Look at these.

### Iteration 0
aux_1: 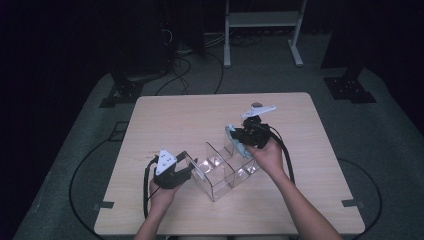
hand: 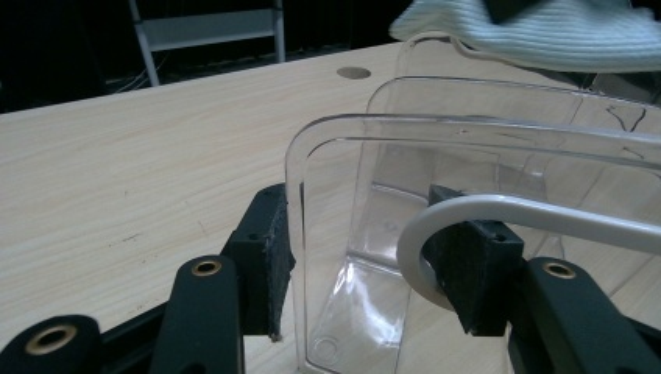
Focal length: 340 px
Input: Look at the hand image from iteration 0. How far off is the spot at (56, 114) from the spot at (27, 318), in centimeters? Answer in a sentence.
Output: The vector from the spot at (27, 318) to the spot at (56, 114) has a length of 26.7 cm.
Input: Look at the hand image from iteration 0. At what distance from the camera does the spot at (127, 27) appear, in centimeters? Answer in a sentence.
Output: From the lens, the spot at (127, 27) is about 186.3 cm away.

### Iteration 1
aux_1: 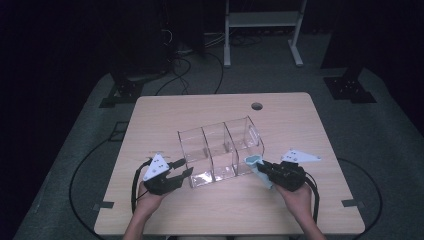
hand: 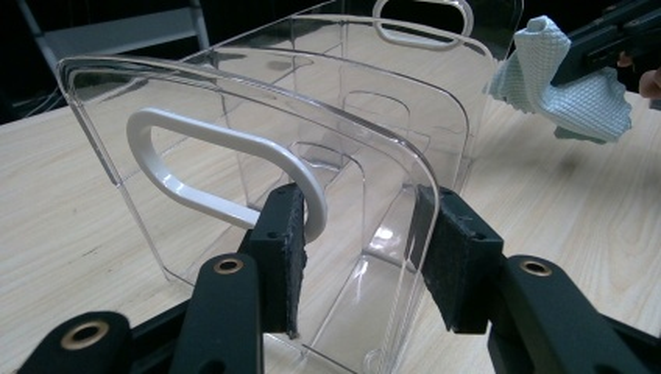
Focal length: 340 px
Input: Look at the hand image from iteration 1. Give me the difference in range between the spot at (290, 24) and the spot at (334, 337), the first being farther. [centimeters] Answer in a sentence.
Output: Behind the spot at (334, 337), at a greater camera distance, sits the spot at (290, 24), by 6.5 cm.
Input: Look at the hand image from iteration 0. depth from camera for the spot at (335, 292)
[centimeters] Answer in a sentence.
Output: The camera depth at the spot at (335, 292) is 20.2 cm.
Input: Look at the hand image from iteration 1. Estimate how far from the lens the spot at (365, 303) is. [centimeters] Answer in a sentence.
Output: The camera sees the spot at (365, 303) at a depth of 20.4 cm.
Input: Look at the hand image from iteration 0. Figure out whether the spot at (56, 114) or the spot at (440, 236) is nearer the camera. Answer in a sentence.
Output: When the spot at (440, 236) and the spot at (56, 114) are compared by distance to the camera, the closer is the spot at (440, 236).
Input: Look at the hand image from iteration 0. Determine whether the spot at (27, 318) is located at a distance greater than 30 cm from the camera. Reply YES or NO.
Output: NO
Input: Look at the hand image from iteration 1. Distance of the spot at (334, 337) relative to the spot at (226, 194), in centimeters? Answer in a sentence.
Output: Measured point to point, the spot at (226, 194) and the spot at (334, 337) are 15.0 cm apart.
